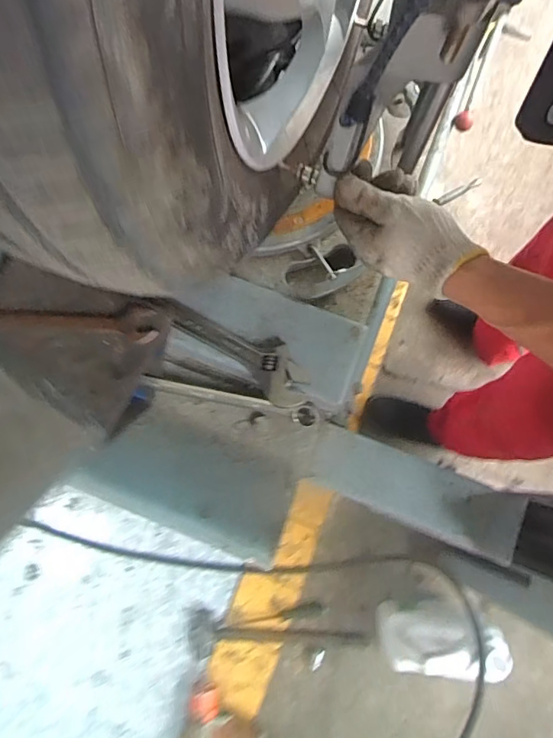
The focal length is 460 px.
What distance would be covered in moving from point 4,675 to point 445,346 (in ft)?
4.628

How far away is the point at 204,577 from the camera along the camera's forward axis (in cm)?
115.7

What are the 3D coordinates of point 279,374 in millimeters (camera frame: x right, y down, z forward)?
(4, 6, 505)

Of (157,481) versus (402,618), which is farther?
(402,618)

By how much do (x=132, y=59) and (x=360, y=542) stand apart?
1.222m

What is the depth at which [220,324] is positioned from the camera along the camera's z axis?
531 millimetres

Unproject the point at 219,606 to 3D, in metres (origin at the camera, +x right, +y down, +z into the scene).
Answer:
(-0.139, 0.580, 1.122)

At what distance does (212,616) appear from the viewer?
1.109 metres

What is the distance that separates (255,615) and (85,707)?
47.4 cm

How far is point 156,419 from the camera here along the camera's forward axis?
21.84 inches

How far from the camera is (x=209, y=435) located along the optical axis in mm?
551

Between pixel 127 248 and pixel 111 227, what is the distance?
0.021 meters

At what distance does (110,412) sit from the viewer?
47.3 centimetres

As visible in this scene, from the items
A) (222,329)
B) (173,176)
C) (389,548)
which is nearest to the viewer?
(173,176)

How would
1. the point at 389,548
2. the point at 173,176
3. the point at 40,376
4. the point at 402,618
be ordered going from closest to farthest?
1. the point at 173,176
2. the point at 40,376
3. the point at 402,618
4. the point at 389,548

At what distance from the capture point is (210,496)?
0.493m

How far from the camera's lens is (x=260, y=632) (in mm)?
1136

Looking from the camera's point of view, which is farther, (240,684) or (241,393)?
(240,684)

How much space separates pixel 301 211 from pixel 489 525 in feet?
1.457

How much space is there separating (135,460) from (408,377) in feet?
3.070

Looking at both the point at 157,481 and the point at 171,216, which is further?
the point at 157,481

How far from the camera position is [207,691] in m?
1.058

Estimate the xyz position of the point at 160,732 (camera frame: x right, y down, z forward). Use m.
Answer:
(-0.271, 0.846, 1.069)
